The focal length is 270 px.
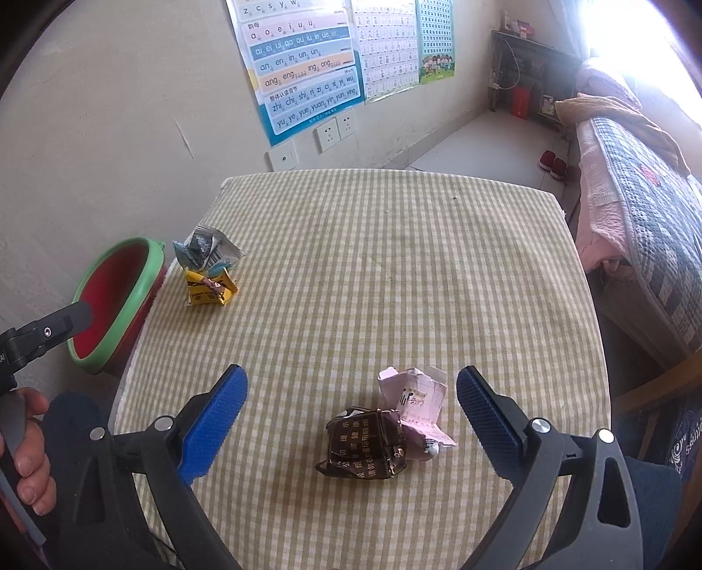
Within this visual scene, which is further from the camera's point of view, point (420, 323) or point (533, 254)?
point (533, 254)

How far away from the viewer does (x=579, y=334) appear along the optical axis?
197mm

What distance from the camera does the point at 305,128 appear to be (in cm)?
65.3

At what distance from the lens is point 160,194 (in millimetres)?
449

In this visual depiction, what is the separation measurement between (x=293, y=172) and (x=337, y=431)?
388 millimetres

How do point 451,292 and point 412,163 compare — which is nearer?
point 451,292

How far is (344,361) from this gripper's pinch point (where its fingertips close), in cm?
10.0

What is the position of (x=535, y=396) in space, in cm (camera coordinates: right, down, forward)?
(15.9, 8.7, 18.1)

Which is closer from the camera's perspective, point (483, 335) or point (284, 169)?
point (483, 335)

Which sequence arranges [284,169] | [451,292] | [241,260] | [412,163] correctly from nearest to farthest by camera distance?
[451,292] → [241,260] → [284,169] → [412,163]

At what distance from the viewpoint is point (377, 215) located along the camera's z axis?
320 mm

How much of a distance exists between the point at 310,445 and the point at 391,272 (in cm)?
18.0

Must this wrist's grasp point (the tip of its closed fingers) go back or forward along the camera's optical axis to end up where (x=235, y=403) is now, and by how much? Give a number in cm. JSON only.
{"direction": "back", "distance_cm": 3.4}

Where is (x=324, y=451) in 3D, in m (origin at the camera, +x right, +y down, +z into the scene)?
(-0.021, 0.123, 0.187)

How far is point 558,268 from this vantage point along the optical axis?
0.799 feet

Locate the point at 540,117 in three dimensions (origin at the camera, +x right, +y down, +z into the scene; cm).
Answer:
(154.5, -145.6, 142.6)

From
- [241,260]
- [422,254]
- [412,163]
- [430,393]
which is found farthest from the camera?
[412,163]

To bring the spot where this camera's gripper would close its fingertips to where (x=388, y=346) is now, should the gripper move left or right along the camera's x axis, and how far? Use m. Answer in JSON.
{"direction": "right", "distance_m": 0.031}

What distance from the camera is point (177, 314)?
0.280 m

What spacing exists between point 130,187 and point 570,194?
1457mm

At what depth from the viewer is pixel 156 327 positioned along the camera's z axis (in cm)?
27.3

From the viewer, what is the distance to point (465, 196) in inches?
12.73

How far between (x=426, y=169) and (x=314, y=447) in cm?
125.2

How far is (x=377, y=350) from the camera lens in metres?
0.229

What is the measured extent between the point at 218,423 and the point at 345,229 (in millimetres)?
266

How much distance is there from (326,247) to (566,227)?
326 mm

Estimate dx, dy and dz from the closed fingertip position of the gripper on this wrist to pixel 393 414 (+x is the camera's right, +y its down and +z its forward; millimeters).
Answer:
(25, 37, 26)
